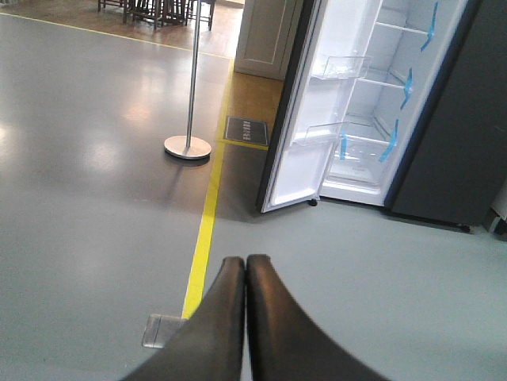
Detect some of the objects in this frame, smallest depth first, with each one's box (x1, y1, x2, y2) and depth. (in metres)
metal floor plate: [142, 314, 186, 348]; 1.176 m
open black refrigerator: [257, 0, 507, 225]; 1.986 m
metal stanchion pole: [164, 0, 212, 160]; 2.249 m
metal floor plate: [224, 116, 269, 146]; 2.739 m

